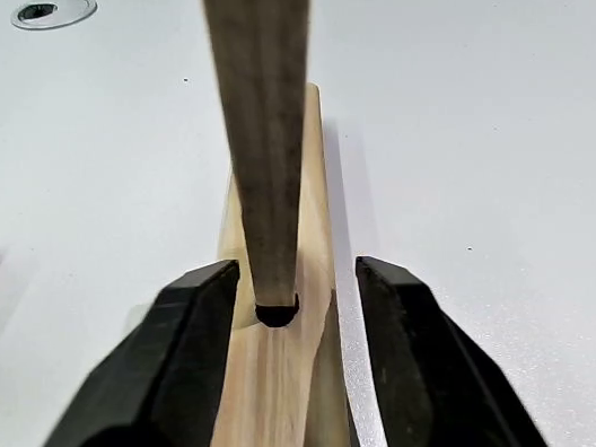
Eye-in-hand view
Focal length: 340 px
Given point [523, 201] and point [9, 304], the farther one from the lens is point [523, 201].
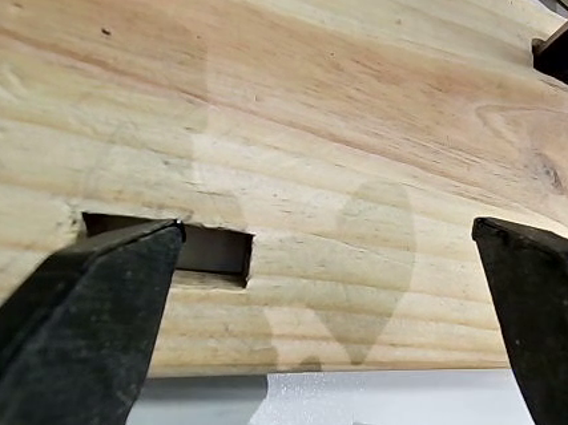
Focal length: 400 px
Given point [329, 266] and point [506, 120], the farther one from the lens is point [506, 120].
